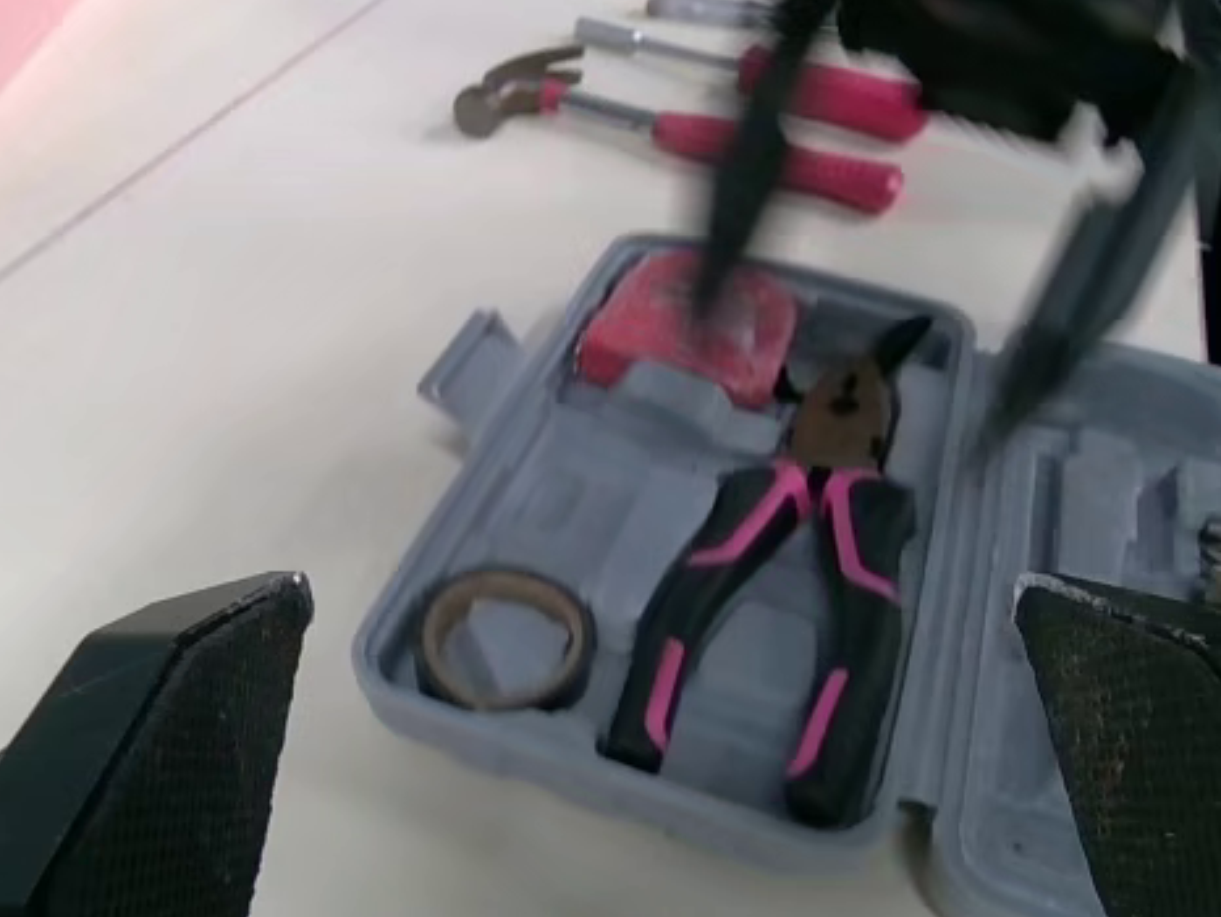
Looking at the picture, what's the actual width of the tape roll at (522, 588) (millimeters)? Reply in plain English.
42 mm

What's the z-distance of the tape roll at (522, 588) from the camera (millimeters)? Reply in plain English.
I'd estimate 254 mm.

